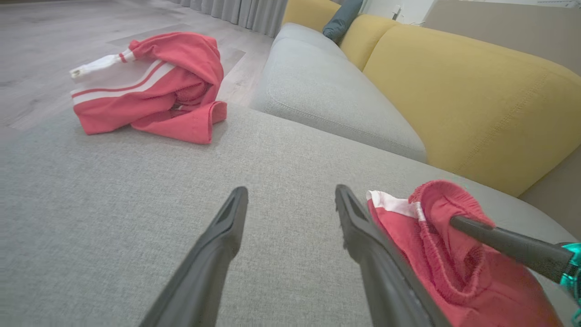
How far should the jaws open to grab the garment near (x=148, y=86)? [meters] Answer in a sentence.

I'd put it at 0.099 meters.

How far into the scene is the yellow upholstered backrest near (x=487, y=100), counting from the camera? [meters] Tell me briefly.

Roughly 0.592 meters from the viewpoint.

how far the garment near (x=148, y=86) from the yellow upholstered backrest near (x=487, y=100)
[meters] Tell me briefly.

Somewhere around 0.793 meters.

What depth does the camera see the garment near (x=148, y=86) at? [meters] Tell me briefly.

Roughly 0.250 meters.

